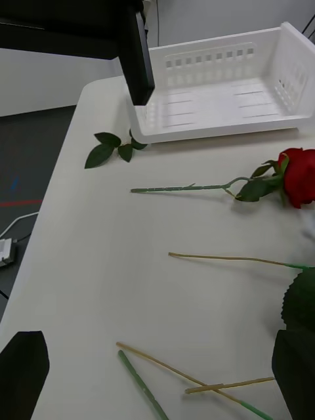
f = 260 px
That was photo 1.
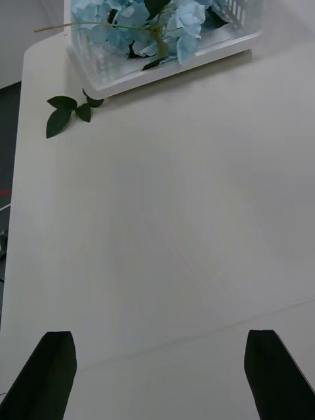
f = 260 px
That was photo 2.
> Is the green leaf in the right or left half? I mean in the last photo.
Left
